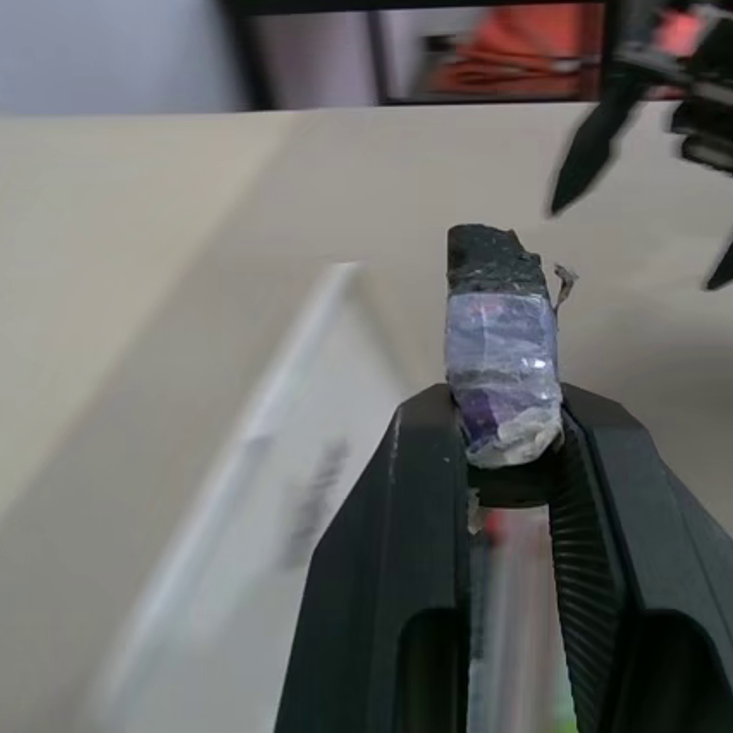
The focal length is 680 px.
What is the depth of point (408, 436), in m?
0.078
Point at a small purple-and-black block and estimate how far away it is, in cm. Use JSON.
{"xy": [501, 353], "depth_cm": 9.2}
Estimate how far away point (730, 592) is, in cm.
6.3
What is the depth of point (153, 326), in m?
0.418
